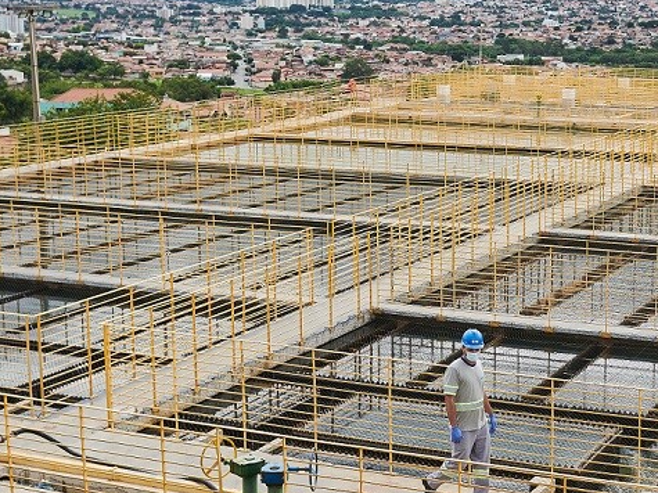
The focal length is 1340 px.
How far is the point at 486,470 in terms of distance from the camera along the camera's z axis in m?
9.35

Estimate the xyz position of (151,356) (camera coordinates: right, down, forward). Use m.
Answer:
(-1.57, 0.98, 12.21)

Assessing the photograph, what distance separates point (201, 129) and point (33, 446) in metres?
23.4

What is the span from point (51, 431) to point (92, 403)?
0.85 meters

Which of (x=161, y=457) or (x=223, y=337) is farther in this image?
(x=223, y=337)

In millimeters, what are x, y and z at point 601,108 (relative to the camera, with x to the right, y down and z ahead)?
(8129, -4123, 39397)

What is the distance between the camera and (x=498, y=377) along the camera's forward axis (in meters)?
13.6

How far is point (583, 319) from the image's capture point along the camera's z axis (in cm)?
1528

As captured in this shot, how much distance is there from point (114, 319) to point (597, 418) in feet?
18.8

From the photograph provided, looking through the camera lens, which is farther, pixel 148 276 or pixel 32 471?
pixel 148 276

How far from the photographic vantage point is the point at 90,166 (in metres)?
28.8

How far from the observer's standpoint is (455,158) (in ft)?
96.3

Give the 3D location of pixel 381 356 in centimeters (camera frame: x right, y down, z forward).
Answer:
(57, 119, 1444)

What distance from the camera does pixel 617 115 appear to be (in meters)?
37.2

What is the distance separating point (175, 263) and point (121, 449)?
8.04m

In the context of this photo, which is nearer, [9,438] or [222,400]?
[9,438]

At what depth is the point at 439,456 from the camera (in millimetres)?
10637

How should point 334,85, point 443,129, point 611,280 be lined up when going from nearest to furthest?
point 611,280, point 443,129, point 334,85

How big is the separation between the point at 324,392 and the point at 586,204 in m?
10.1

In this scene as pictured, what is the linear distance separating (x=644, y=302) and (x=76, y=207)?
35.7 feet

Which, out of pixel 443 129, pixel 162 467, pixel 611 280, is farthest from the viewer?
pixel 443 129

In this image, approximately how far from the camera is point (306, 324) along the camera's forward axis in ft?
48.7

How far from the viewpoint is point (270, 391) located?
13231 millimetres
